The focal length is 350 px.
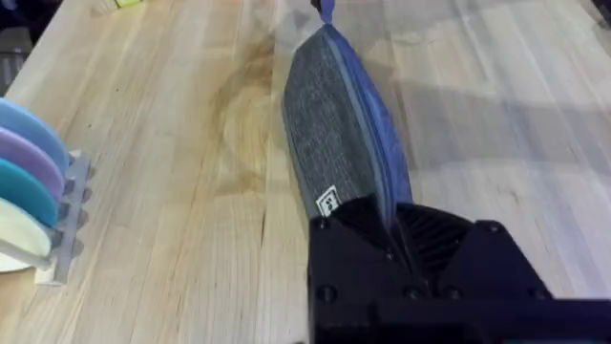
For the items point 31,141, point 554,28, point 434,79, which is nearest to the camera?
point 31,141

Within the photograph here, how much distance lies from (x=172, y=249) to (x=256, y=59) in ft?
0.763

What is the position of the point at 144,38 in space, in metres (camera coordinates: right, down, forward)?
(-0.200, -0.173, 0.439)

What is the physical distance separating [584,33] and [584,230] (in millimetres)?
244

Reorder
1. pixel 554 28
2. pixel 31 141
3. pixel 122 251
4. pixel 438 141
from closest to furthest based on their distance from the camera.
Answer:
pixel 31 141, pixel 122 251, pixel 438 141, pixel 554 28

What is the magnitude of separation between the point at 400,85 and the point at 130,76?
1.002 feet

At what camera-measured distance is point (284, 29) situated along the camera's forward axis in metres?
0.427

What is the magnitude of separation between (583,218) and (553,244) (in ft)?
0.121

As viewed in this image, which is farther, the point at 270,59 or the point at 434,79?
the point at 270,59

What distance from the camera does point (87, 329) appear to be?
261 millimetres

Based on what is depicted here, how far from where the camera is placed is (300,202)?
11.90 inches

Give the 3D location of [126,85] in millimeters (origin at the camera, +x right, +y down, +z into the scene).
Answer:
(-201, -103, 396)

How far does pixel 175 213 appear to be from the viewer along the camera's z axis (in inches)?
12.04

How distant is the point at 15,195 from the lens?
239 millimetres

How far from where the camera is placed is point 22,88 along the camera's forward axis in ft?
1.339

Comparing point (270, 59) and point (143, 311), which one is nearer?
point (143, 311)

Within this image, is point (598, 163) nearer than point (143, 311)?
No

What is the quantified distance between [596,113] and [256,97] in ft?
1.079

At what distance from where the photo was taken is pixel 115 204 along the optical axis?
1.036 feet

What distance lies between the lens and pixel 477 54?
0.378m

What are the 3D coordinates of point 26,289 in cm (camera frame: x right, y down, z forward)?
(-22.4, 9.1, 28.1)

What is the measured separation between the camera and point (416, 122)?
1.108 ft

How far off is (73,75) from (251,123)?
0.239 meters
